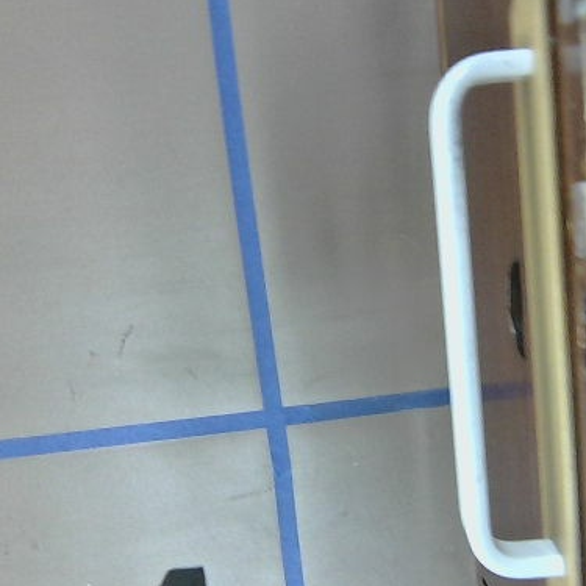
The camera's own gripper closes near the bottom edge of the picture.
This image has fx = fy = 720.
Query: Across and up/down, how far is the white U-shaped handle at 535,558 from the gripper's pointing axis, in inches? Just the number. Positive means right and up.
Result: (+1.6, -1.1)
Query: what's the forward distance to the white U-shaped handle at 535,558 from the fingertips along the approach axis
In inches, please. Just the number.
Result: 2.8
